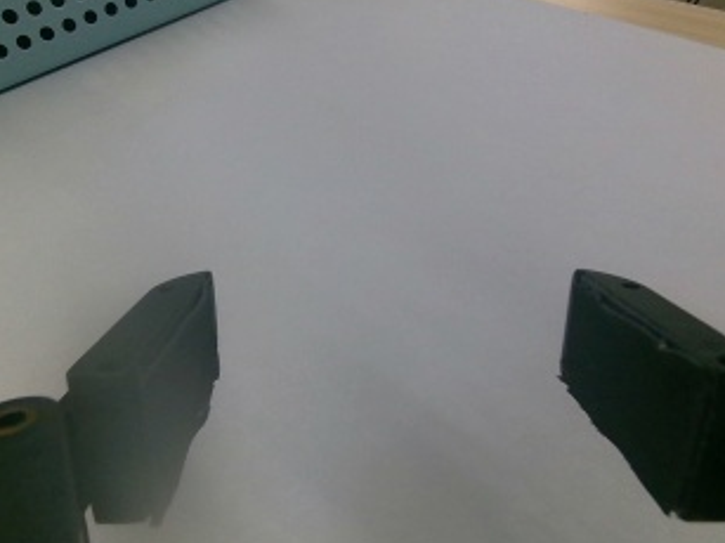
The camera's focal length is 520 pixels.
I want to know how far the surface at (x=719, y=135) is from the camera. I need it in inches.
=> approx. 9.5 inches
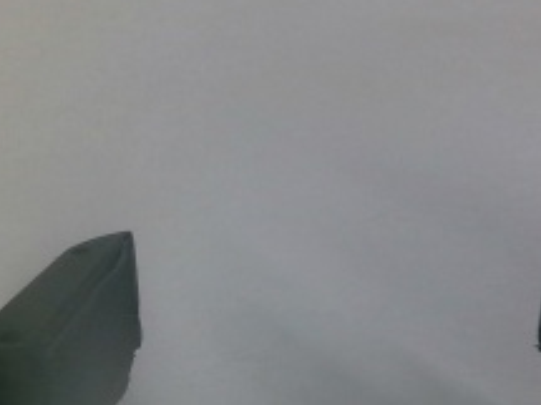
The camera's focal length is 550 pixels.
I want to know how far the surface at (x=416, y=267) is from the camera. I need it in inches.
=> approx. 5.9 inches
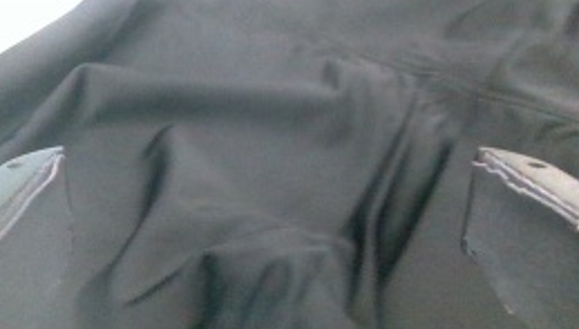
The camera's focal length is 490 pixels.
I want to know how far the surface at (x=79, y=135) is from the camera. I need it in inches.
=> approx. 7.7 inches
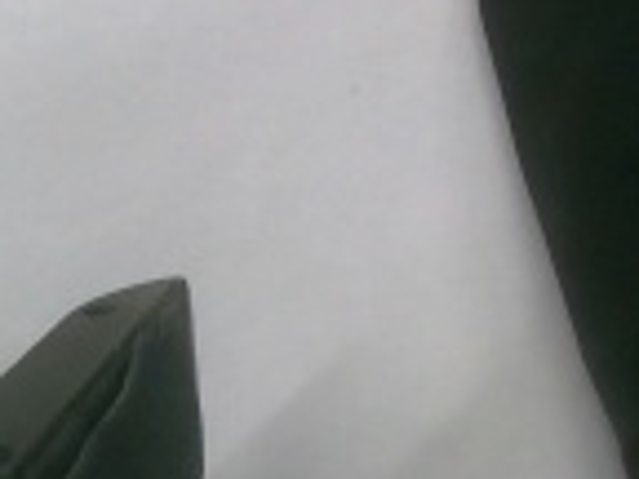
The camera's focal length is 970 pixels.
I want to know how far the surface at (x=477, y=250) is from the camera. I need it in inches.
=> approx. 5.6 inches
